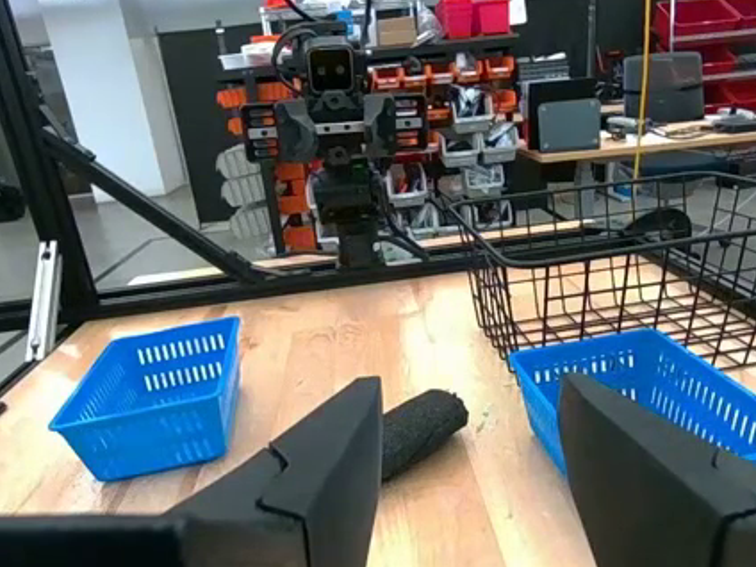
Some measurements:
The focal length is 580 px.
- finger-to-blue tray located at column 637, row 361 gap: 336mm
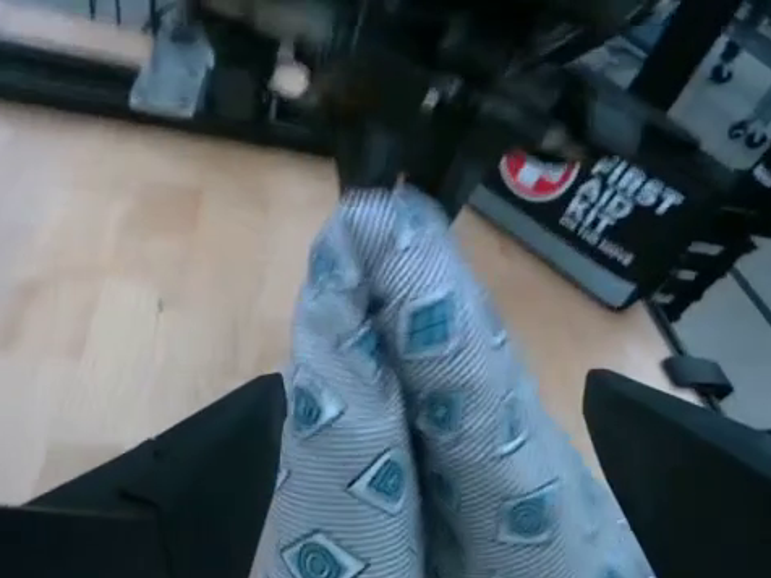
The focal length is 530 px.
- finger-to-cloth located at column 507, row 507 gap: 68mm
